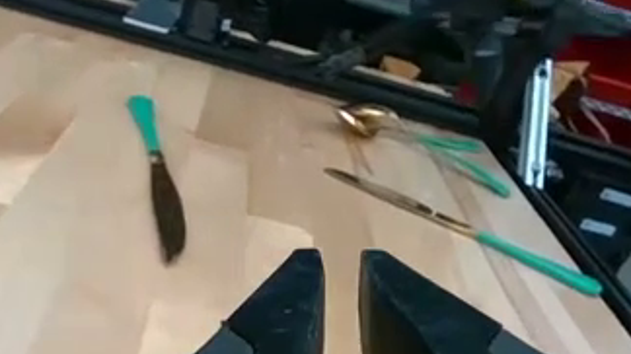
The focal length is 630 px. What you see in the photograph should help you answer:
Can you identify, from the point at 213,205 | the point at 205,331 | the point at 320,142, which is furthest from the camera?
the point at 320,142

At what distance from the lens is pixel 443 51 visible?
1.086 metres

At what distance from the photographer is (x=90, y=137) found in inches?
17.71

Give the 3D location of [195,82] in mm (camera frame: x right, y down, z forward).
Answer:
(-119, -93, 615)

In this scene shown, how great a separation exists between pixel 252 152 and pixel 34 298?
0.249 meters

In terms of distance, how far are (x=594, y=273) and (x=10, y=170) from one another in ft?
1.459

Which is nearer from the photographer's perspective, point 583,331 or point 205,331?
point 205,331

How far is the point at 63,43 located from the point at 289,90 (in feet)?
0.779

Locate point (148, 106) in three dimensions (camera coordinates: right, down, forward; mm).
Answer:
(-142, -60, 525)

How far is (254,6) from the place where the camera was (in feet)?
2.331

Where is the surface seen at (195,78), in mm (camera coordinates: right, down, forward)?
(-121, -99, 626)

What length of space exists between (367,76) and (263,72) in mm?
132

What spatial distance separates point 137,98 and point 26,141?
13.0 centimetres

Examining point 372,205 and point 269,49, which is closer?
point 372,205

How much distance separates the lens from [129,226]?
37.1 cm

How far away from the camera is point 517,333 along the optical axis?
0.408 meters

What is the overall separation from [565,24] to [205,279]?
0.338 meters

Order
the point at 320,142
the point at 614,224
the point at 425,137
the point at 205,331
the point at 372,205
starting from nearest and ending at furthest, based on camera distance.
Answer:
the point at 205,331 → the point at 372,205 → the point at 320,142 → the point at 425,137 → the point at 614,224

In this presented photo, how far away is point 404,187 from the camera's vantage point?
554 millimetres

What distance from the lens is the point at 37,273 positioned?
30.9 cm

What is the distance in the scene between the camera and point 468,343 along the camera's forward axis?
0.235ft

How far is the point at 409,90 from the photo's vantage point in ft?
2.522
